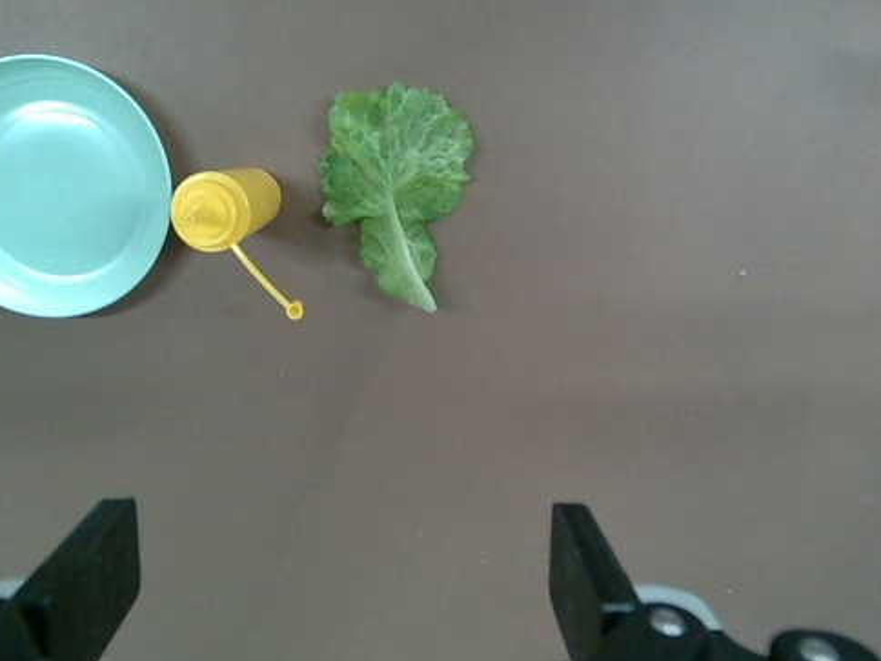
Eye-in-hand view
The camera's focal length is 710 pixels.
1. The green lettuce leaf at [397, 177] sideways from the fingers: how far?
1.4 cm to the right, roughly.
2. Find the yellow squeeze bottle. Give the pixel, then the depth in cm.
[228, 210], 40.3 cm
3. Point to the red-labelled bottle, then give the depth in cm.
I can't tell, because I don't see any red-labelled bottle.
